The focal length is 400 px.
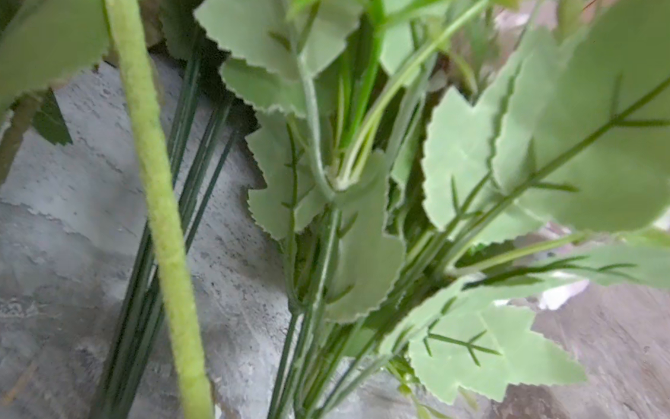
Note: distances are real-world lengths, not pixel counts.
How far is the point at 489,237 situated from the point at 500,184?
0.045 feet

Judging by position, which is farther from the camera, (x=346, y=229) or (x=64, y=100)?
(x=64, y=100)

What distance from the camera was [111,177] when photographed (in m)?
0.137

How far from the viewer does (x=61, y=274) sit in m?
0.111

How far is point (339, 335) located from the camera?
0.115m

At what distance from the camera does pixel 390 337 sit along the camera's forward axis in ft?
0.367

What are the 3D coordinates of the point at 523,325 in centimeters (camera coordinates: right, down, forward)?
(7.1, 4.4, 16.8)

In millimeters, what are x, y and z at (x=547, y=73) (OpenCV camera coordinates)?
(46, -27, 107)

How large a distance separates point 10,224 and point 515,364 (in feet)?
0.620

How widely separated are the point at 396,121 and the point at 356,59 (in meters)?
0.017

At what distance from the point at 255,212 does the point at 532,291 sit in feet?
0.308

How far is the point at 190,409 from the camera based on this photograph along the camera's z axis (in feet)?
0.227

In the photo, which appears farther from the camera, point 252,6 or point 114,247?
point 114,247

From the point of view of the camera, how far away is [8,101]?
0.213 feet

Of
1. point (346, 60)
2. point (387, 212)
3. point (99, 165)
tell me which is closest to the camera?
point (346, 60)

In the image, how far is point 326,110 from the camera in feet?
0.321

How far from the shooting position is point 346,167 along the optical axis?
100 mm
